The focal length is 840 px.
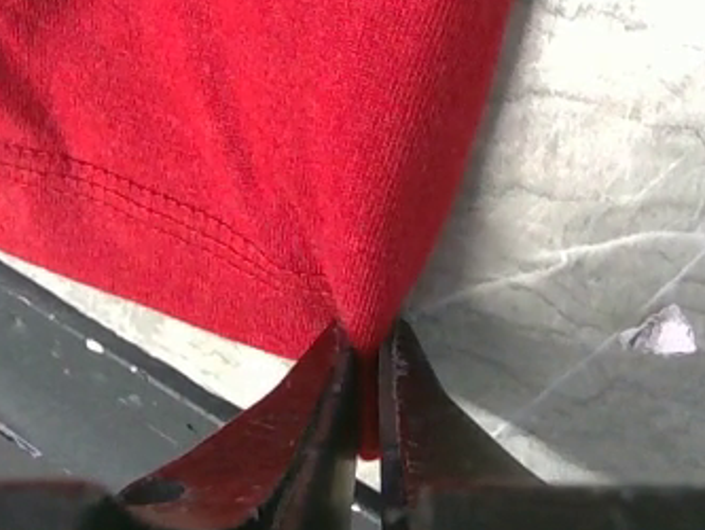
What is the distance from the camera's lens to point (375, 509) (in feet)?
0.600

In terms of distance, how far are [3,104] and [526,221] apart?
0.346 ft

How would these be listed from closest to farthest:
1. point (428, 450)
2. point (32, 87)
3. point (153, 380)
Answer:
point (428, 450)
point (32, 87)
point (153, 380)

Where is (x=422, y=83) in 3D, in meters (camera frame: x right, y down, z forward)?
(0.009, -0.024, 0.110)

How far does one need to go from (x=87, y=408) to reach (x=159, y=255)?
0.088 m

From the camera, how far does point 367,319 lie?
13.6 cm

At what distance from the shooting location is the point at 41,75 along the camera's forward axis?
0.519ft

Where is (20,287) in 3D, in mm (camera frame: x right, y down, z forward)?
(-88, 6, 226)

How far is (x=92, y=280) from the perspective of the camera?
18.4 centimetres

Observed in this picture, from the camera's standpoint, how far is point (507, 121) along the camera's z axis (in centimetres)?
11.5

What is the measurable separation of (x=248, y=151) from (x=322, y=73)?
0.083ft

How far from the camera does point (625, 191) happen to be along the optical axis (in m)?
0.110

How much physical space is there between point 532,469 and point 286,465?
2.5 cm

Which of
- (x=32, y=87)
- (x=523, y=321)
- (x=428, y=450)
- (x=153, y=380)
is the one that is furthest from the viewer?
(x=153, y=380)

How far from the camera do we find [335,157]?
122 millimetres

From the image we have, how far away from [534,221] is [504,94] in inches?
0.78

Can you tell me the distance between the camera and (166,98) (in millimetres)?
146

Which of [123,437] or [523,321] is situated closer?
[523,321]

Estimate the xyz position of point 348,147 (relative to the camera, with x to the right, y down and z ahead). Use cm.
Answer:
(-0.1, -1.7, 12.0)

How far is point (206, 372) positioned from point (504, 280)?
0.293 feet

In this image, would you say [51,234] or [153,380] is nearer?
[51,234]

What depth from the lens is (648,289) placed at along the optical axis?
11.5cm

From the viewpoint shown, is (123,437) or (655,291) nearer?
(655,291)
